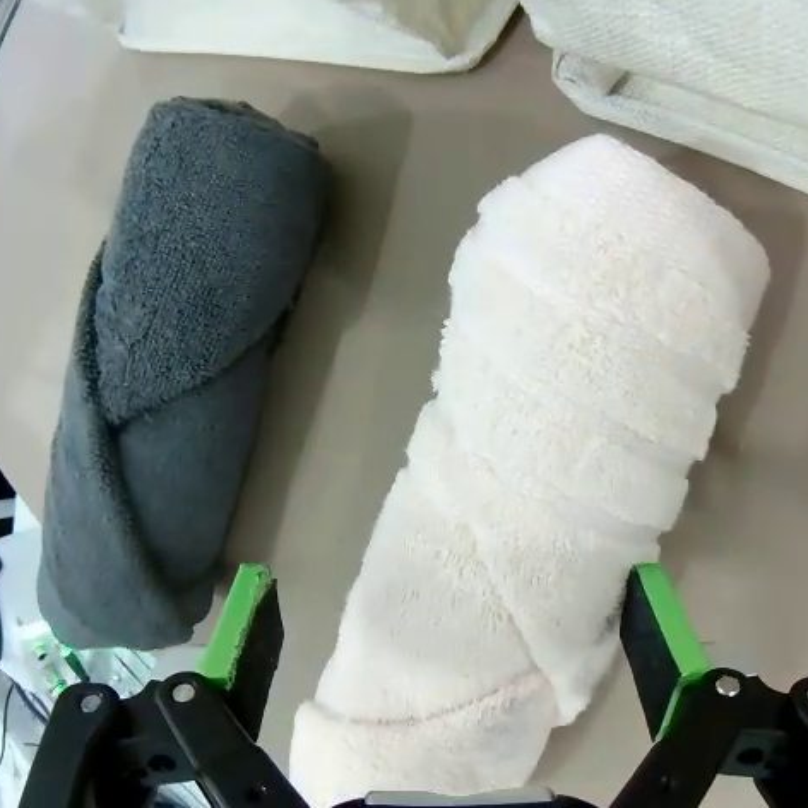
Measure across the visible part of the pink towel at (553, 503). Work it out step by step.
Real size ≈ 6.5 cm
Edge pixels: (406, 452), (658, 540)
Size in pixels = sqrt((658 - 406)^2 + (540 - 452)^2) = 267 px
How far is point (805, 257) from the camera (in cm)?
16.0
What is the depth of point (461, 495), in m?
0.139
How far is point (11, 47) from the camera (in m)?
0.389
